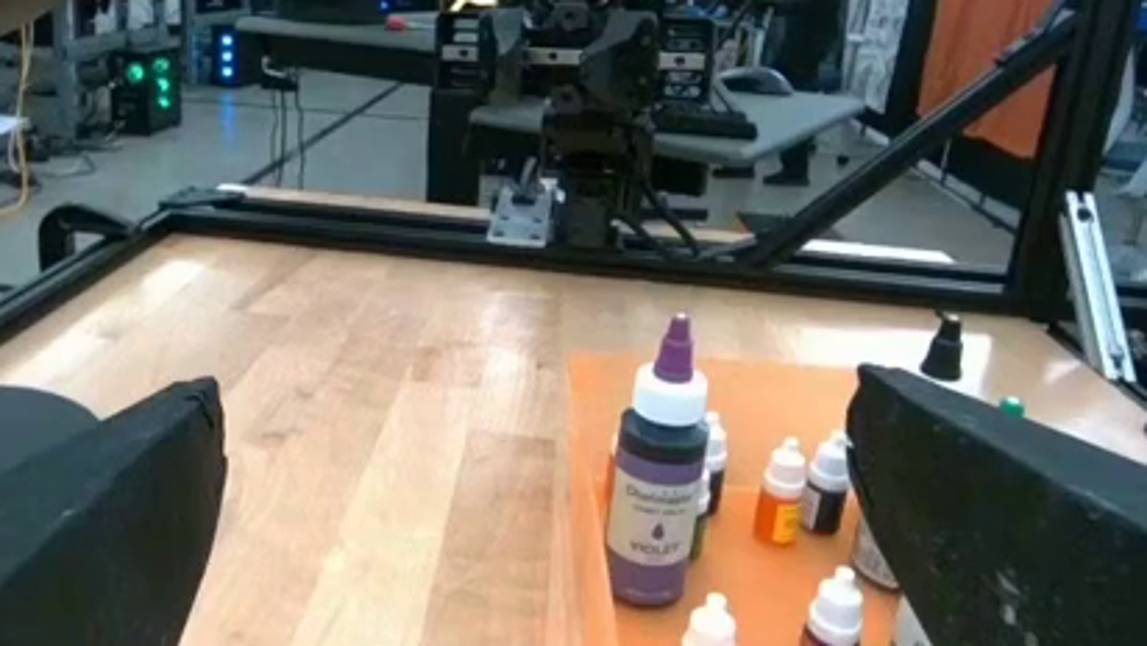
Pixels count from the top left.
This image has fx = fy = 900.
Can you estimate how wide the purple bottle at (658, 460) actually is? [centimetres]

That'd be about 3.3 centimetres.

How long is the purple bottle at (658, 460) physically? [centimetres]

It measures roughly 11.7 centimetres.

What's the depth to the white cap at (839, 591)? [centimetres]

I'd estimate 31.6 centimetres.

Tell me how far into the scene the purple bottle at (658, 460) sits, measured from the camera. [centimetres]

34.8 centimetres, roughly.

